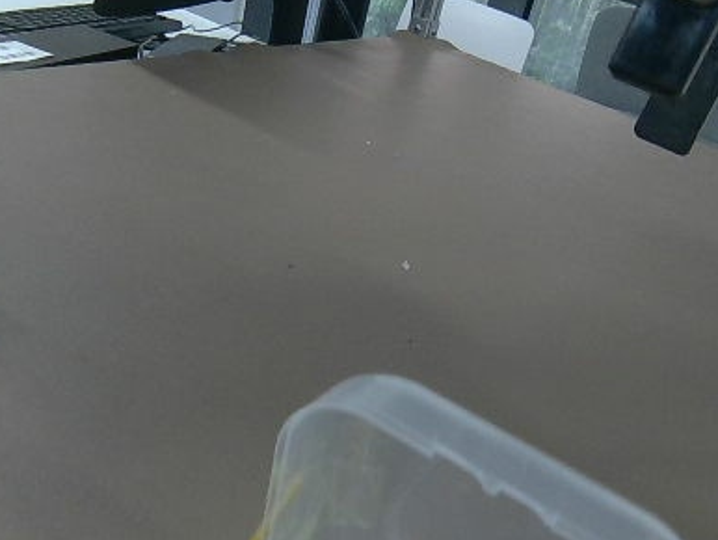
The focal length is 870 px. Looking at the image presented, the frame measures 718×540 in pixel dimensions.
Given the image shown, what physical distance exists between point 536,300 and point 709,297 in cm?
17.5

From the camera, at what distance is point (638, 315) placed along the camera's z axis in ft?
2.00

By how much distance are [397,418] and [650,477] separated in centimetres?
29.3

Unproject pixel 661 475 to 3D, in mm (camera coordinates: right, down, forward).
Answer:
(156, 106, 438)

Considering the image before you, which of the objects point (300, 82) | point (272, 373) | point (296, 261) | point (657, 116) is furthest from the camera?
point (300, 82)

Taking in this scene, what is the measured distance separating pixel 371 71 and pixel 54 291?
661 millimetres

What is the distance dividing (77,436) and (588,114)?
91.6 centimetres

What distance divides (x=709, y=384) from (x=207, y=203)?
35.1 centimetres

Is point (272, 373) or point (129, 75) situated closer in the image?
point (272, 373)

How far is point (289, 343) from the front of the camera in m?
0.47

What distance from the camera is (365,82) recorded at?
0.99 meters

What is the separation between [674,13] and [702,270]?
1.730ft

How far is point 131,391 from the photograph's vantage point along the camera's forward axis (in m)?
0.40

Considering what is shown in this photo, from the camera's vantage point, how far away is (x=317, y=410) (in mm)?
189

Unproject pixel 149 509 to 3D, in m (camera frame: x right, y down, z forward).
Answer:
(-0.082, 0.093, 0.332)

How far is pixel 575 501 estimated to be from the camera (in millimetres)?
175

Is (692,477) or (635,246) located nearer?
(692,477)

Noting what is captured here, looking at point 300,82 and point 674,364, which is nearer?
point 674,364

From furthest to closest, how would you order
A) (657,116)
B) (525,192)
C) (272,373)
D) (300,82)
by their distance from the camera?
(300,82) → (525,192) → (272,373) → (657,116)

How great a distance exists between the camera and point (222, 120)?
76.2cm

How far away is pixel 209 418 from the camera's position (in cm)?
39.2

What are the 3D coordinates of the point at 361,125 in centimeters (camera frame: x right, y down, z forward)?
(0.3, -13.8, 84.8)

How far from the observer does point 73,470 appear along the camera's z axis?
34.2 centimetres
